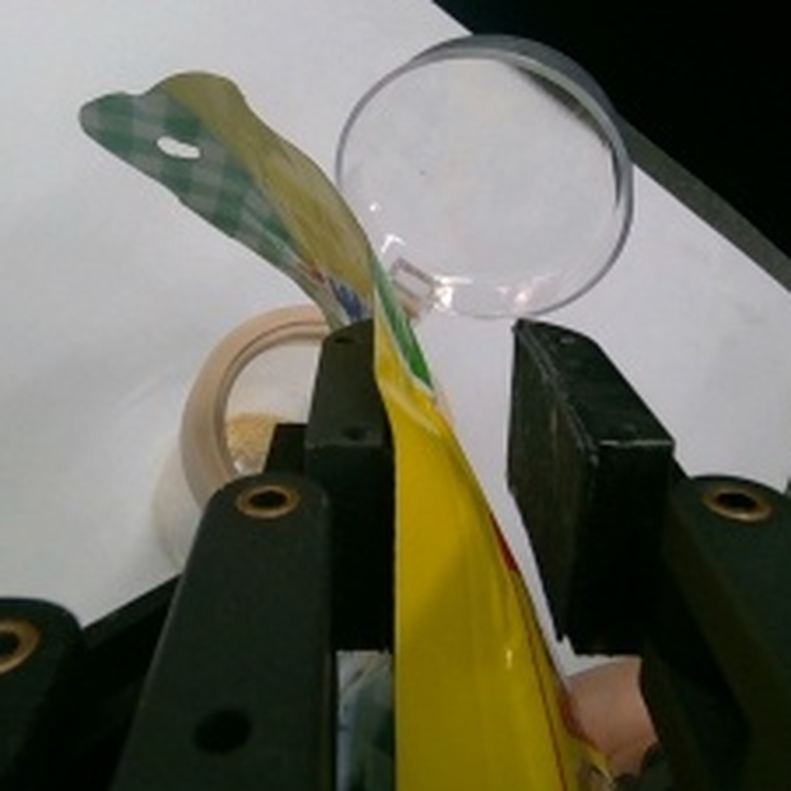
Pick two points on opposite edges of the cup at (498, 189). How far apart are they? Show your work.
Real size ≈ 7.5 cm
Opposite edges: (423, 55), (562, 302)
Size in pixels = √((562 − 423)² + (302 − 55)²) = 283 px
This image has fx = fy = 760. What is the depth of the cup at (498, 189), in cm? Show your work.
Depth = focal length × real size / size in pixels = 760 × 7.5 / 283 = 20.1 cm
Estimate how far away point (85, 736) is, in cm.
6.1
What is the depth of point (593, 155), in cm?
18.8
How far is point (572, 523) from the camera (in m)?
0.083
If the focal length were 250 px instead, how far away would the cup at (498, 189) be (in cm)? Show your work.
Depth = focal length × real size / size in pixels = 250 × 7.5 / 283 = 6.6 cm
